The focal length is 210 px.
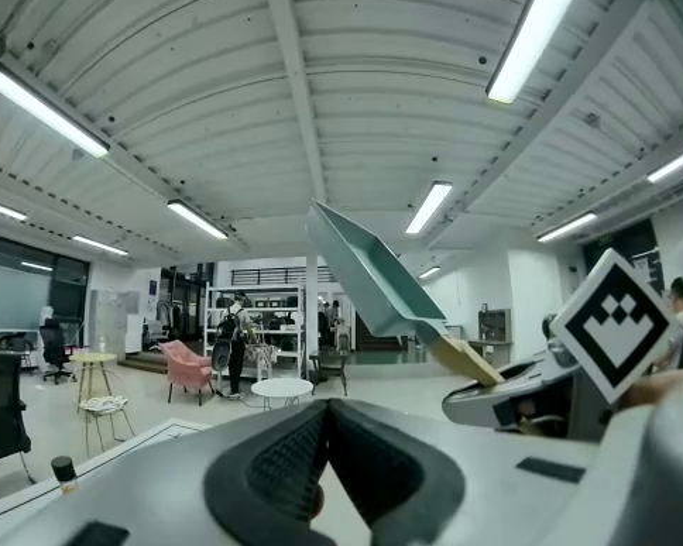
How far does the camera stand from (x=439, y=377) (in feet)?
12.363

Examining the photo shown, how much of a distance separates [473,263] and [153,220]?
644.0 cm

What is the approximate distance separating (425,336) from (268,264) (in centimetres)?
530.1

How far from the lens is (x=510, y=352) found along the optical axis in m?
3.326

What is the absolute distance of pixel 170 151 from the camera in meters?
1.696

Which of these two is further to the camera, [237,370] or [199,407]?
[237,370]

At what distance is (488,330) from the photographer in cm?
394.9

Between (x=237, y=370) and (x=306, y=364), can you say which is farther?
(x=306, y=364)

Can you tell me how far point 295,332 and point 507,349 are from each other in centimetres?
397.4

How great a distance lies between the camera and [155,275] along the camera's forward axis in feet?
15.990

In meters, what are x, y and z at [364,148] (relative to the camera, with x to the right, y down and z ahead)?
(0.250, -1.270, 2.059)

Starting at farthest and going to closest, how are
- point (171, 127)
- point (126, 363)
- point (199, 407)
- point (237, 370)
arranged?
point (126, 363) > point (237, 370) > point (199, 407) > point (171, 127)

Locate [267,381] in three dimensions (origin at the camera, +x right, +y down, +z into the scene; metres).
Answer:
(-0.630, 0.931, 1.617)

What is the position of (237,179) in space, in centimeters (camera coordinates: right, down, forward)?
(-124.1, -116.9, 236.1)

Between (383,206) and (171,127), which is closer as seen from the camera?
(171,127)

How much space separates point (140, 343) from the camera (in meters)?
4.001

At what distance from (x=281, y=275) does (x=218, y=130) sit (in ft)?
12.332

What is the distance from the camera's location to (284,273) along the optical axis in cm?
509.3

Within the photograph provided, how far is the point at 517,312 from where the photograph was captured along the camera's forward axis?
3352 mm

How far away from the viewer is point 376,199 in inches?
117.88

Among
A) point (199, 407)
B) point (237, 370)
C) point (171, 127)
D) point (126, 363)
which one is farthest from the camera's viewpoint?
point (126, 363)

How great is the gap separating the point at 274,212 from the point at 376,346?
425.1 centimetres

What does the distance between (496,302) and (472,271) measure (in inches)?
39.01
